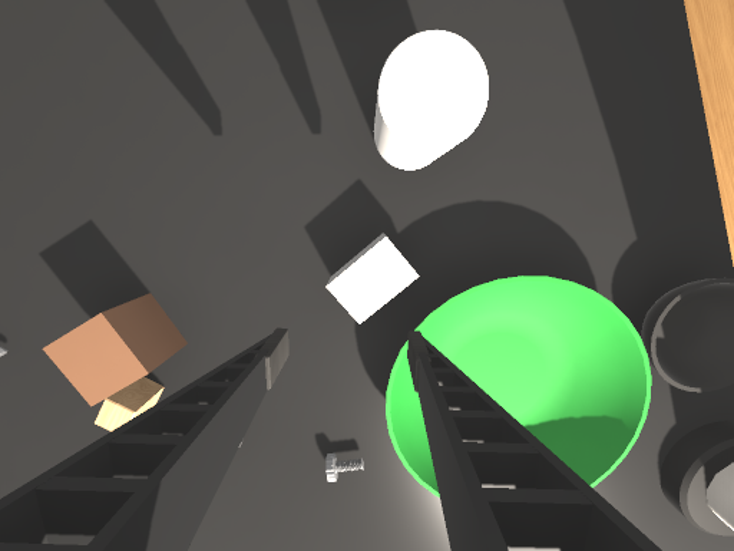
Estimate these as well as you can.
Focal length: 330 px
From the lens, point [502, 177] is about 21.8 centimetres away.
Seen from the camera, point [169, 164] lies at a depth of 21.6 centimetres.
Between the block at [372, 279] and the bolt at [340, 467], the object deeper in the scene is the bolt.
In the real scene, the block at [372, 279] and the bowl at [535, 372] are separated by 14.7 centimetres, point to point.
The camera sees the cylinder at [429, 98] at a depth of 13.9 centimetres.
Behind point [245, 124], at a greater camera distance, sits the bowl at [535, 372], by 3.2 centimetres.
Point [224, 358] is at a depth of 24.4 centimetres.
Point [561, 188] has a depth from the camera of 22.0 centimetres.
